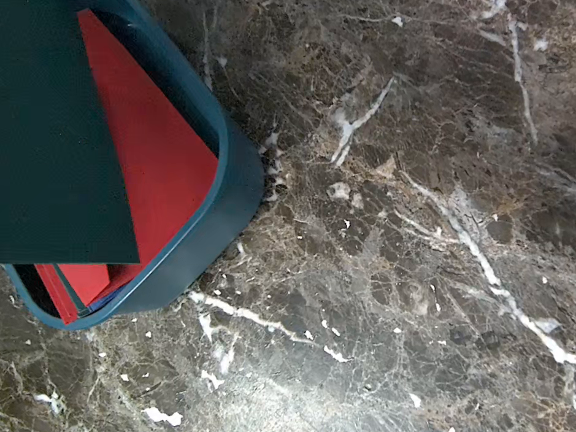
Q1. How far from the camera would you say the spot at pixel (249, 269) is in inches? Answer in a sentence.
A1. The distance from the camera to the spot at pixel (249, 269) comes out to 12.2 inches.

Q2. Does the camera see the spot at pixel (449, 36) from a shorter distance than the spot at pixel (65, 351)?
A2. Yes

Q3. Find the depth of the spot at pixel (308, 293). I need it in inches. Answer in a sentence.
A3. The camera is separated from the spot at pixel (308, 293) by 11.3 inches.

